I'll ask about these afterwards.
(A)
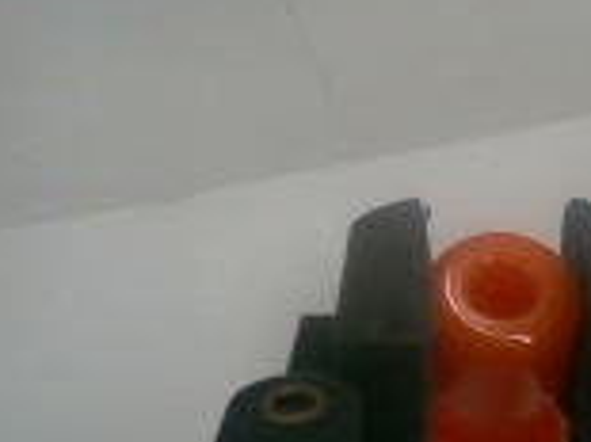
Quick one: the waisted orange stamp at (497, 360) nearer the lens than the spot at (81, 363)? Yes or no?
Yes
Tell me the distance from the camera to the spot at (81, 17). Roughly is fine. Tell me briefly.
18 centimetres.
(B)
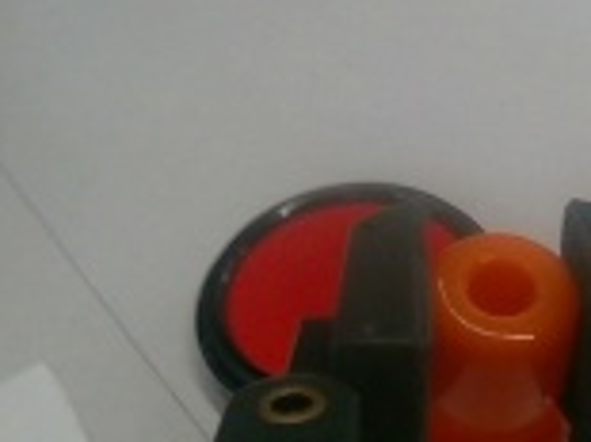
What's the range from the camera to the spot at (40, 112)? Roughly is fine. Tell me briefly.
About 28 centimetres from the camera.
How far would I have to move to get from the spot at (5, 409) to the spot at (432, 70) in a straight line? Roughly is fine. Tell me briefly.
approx 16 centimetres
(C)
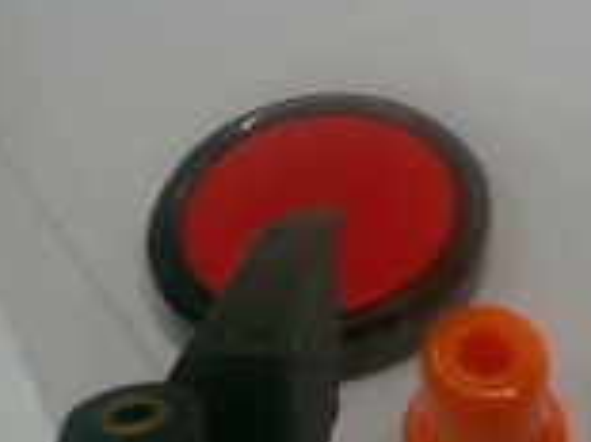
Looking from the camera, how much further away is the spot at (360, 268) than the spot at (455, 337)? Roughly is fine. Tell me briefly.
4 centimetres, approximately.
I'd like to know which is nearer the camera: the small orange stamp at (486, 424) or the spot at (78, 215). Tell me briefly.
That would be the small orange stamp at (486, 424).
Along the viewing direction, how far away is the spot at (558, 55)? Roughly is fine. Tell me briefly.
It's 21 centimetres away.
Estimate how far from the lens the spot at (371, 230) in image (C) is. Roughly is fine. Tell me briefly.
About 16 centimetres.
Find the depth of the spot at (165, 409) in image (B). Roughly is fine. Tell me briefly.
Looks like 19 centimetres.
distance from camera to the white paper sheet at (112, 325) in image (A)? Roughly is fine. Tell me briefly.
Somewhere near 13 centimetres.
